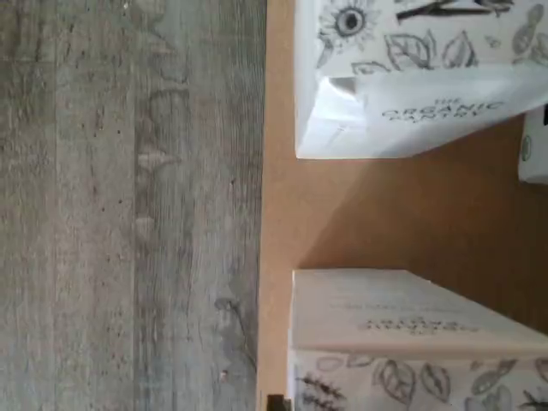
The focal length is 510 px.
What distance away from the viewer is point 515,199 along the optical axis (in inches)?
11.45

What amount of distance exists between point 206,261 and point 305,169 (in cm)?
11.4

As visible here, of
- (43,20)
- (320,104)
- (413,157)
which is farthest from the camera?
(43,20)

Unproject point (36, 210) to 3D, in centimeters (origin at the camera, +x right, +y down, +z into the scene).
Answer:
(-17.1, -0.3, 36.3)

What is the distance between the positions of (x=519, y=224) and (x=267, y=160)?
0.146m

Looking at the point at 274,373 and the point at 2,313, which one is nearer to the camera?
the point at 274,373

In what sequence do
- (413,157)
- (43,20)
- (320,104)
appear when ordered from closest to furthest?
(320,104) < (413,157) < (43,20)

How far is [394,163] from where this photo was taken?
0.967 feet

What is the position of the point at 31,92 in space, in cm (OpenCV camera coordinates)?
(-17.4, -8.5, 36.2)

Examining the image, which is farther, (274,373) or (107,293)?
(107,293)

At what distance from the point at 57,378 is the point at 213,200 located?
0.166 m

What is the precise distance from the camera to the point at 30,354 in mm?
365

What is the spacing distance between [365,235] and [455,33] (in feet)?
0.636

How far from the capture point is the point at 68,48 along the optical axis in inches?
14.25

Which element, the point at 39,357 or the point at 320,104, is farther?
the point at 39,357

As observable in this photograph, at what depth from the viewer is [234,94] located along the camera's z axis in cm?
36.6

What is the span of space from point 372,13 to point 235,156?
0.853 ft

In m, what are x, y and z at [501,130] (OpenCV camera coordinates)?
(0.123, -0.047, 0.290)

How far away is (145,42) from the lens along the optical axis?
0.363m

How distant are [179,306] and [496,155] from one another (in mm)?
230

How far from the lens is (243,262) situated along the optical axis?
368mm

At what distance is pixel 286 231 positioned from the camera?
0.977ft

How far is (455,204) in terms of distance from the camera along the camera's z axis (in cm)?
29.3
